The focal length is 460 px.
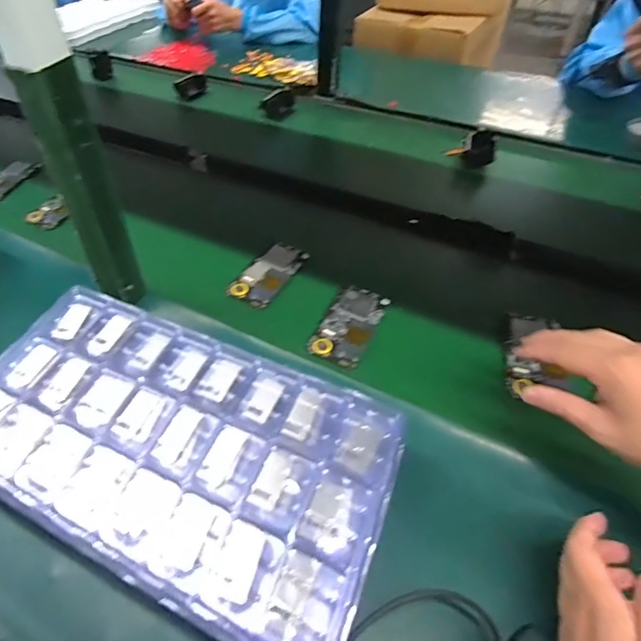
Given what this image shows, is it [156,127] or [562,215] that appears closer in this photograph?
[562,215]

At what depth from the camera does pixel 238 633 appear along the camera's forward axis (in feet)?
1.08

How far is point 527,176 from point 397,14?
0.79m

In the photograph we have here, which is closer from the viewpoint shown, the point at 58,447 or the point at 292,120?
the point at 58,447

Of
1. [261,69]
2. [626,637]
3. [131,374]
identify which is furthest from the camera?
[261,69]

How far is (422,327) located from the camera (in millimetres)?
648

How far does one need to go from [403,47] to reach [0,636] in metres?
1.51

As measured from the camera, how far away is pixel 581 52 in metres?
1.08

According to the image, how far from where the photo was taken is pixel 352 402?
437mm

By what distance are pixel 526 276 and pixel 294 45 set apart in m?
0.97

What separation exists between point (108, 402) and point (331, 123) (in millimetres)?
742

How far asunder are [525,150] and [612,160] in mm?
149

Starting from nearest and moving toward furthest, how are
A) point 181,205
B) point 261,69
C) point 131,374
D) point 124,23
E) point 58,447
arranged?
point 58,447, point 131,374, point 181,205, point 261,69, point 124,23

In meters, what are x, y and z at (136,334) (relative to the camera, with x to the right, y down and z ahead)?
(-0.198, 0.013, 0.476)

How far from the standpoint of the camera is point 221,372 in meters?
0.46

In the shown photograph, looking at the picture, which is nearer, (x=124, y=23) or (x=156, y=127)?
(x=156, y=127)

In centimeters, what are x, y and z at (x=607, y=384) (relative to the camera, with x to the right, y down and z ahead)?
(21.3, 4.5, 38.6)

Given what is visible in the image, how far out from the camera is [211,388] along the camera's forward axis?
0.44 meters

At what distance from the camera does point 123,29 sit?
4.358ft

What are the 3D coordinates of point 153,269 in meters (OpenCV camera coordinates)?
(-0.237, -0.073, 0.622)

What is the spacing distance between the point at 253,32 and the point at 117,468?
49.32 inches

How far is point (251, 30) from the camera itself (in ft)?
4.00

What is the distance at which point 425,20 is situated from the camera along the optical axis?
4.239 feet
